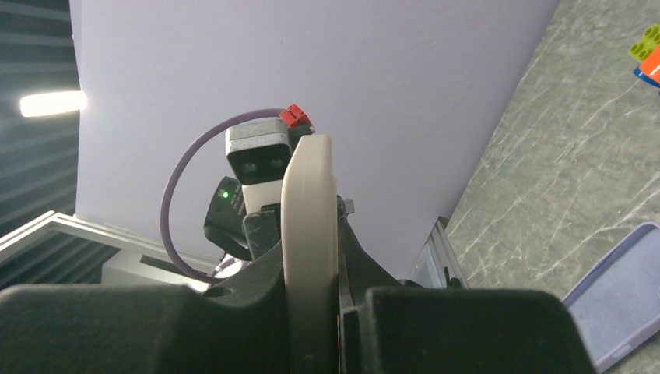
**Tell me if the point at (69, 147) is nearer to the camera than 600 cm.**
Yes

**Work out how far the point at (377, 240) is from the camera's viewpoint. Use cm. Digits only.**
83.0

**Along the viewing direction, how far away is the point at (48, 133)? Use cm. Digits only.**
232.3

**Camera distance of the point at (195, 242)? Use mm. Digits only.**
865

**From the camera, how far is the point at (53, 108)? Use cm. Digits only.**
216.2

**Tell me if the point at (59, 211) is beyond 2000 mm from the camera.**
Yes

